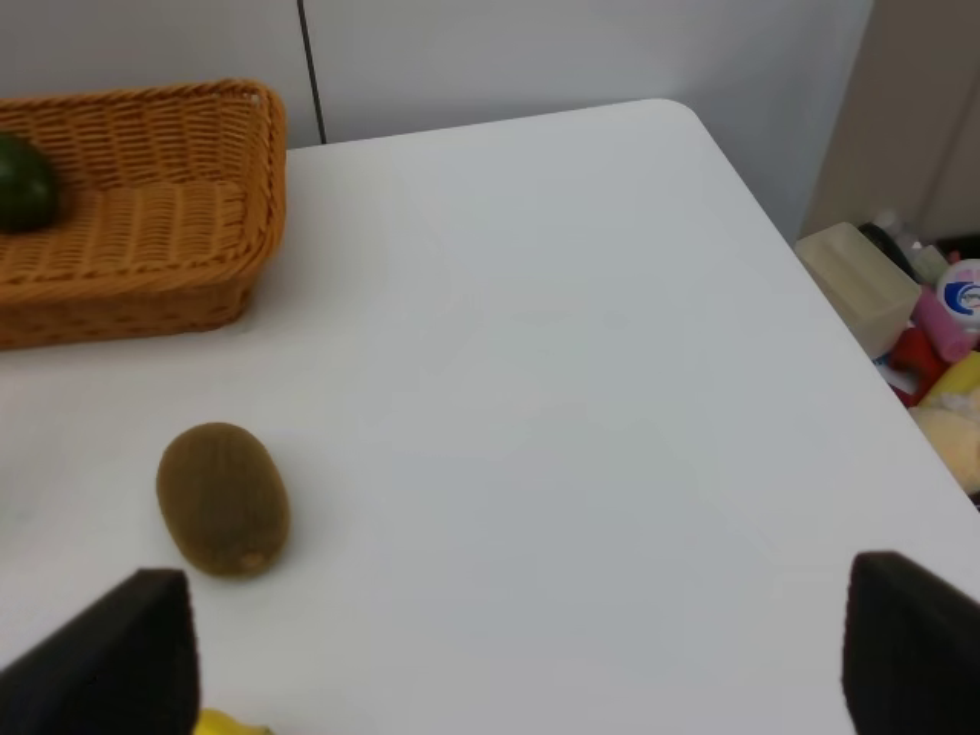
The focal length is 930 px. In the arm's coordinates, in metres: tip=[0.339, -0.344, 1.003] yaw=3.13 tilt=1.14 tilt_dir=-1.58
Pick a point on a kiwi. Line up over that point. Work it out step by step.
Kiwi: pixel (224, 496)
Where the gripper would land: below the image
Offset right in the image ≈ -0.105 m
Offset up in the image ≈ 0.172 m
Image right, in the arm's axes = (cos(yaw), sin(yaw)) = (cos(3.13), sin(3.13)) = (-1.000, 0.012)
Image up, in the arm's axes = (-sin(yaw), cos(yaw)) = (-0.012, -1.000)
Move = offset right * image right + offset up * image up = -0.105 * (-1.000, 0.012) + 0.172 * (-0.012, -1.000) = (0.103, -0.173) m
Goal = tip + move = (0.339, -0.344) + (0.103, -0.173) = (0.442, -0.517) m
Length of the move = sqrt(0.103^2 + (-0.173)^2) = 0.201 m
Already lined up (within 0.02 m)? 0.201 >= 0.02, so no
